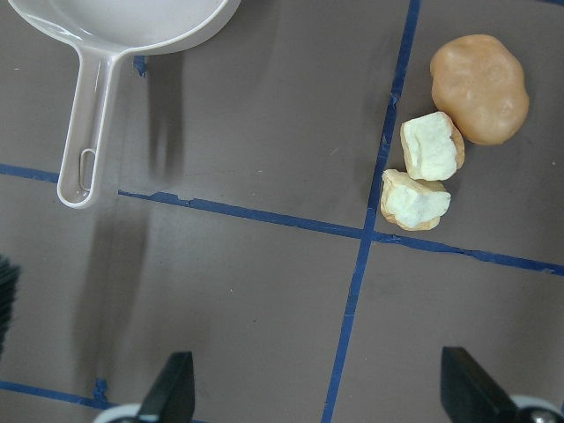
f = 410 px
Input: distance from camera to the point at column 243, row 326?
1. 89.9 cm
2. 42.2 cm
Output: 2. 42.2 cm
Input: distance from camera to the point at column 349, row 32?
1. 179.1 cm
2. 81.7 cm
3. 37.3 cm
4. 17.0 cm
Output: 3. 37.3 cm
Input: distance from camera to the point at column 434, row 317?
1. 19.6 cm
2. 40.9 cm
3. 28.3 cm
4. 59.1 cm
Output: 2. 40.9 cm
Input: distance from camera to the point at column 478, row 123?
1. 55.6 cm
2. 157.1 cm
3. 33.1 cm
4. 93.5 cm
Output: 3. 33.1 cm
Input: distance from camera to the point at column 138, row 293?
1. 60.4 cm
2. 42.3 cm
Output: 2. 42.3 cm
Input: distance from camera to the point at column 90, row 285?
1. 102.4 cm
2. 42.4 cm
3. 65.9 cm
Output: 2. 42.4 cm
